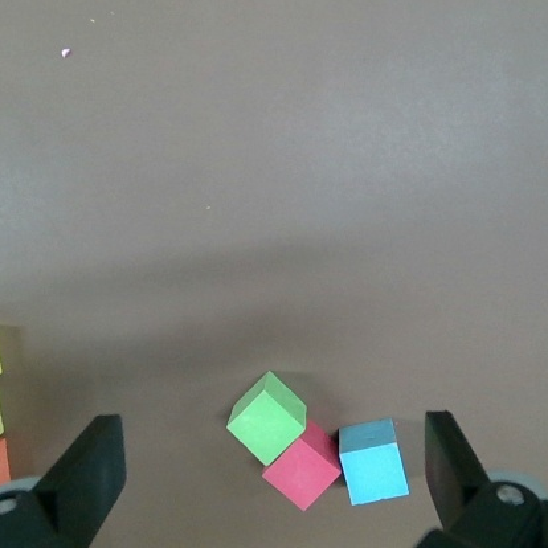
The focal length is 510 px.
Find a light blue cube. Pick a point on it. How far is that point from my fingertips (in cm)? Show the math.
Where the fingertips would meet: pixel (276, 418), depth ≈ 16.4 cm
Light blue cube: pixel (369, 456), depth ≈ 53.2 cm
Forward = object depth - fingertip depth = 53.2 - 16.4 = 36.8 cm
Right of the fingertips ≈ 7.3 cm
Down from the fingertips ≈ 17.3 cm
Total distance = √(forward² + right² + down²) = √(36.8² + 7.3² + 17.3²) = 41.3 cm
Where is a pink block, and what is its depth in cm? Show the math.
Location: (305, 469)
Edges: (283, 493), (331, 439)
Size in the image = √((331 - 283)² + (493 - 439)²) = 72 px
Real size ≈ 7.6 cm
Distance = focal length × real size / size in the image = 510 × 7.6 / 72 = 53.8 cm
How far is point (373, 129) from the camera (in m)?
0.554
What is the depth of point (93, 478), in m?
0.127
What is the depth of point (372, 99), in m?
0.551
